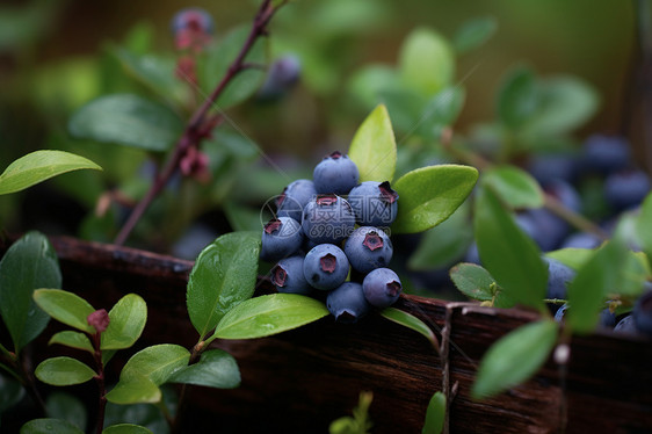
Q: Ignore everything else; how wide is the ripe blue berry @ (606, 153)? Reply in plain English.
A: Close to 1.2cm.
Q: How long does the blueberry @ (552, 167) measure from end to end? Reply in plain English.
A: I'd say 1.4cm.
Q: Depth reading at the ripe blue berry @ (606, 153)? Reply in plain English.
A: 22.7cm from the camera.
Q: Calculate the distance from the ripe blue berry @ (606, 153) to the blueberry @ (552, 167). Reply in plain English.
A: Just about 1.4cm.
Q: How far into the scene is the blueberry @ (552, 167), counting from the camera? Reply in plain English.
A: Close to 23.3cm.
